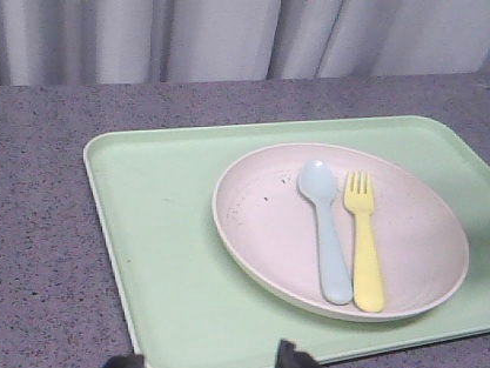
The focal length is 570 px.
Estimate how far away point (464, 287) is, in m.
0.450
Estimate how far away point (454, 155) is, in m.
0.587
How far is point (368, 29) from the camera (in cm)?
66.9
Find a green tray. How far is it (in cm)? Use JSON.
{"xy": [206, 328], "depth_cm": 38.9}
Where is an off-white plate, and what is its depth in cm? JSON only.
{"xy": [263, 220], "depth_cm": 47.0}
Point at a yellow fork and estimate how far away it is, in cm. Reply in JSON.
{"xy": [357, 193], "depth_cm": 50.2}
